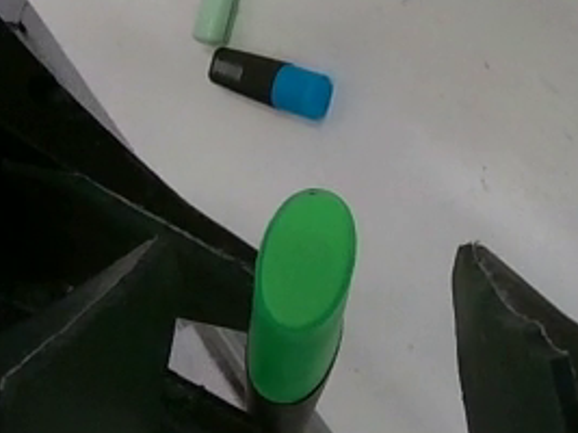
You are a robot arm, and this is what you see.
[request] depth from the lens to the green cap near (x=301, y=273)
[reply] 13.2cm, roughly.
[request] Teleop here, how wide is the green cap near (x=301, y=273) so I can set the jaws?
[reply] Best guess: 1.4cm.
